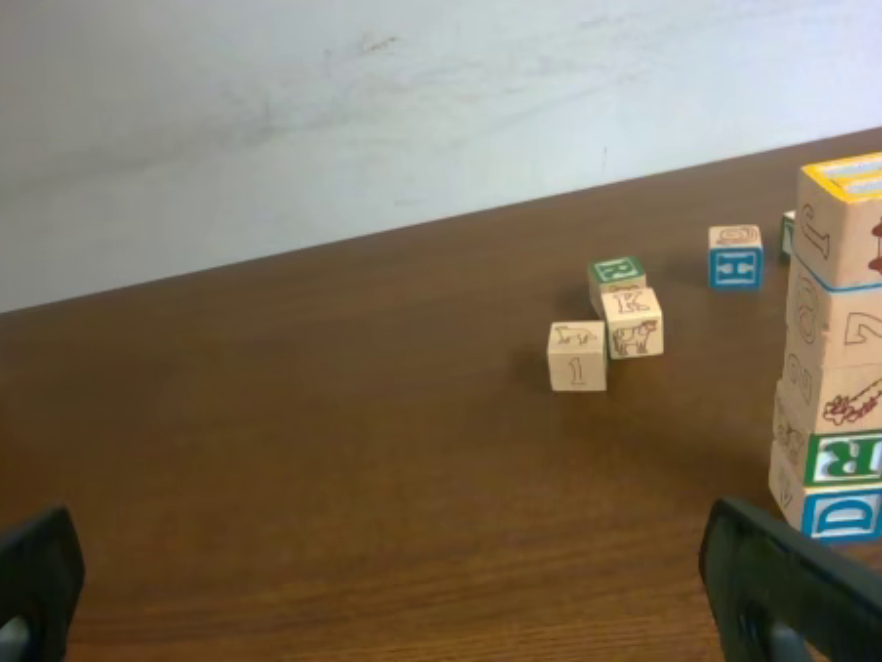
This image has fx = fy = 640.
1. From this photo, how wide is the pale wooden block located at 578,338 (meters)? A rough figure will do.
My estimate is 0.03 meters.
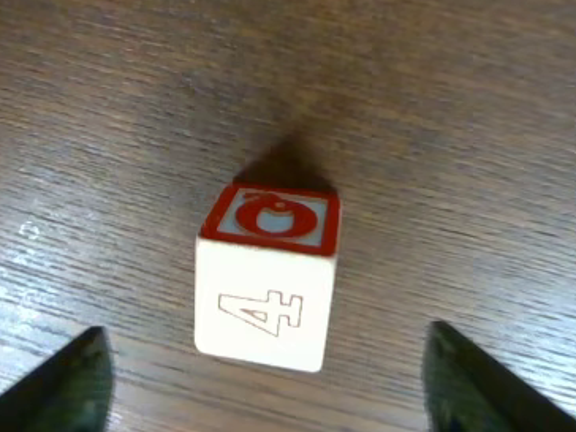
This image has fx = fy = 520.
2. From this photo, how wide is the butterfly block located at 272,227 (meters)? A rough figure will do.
My estimate is 0.03 meters.
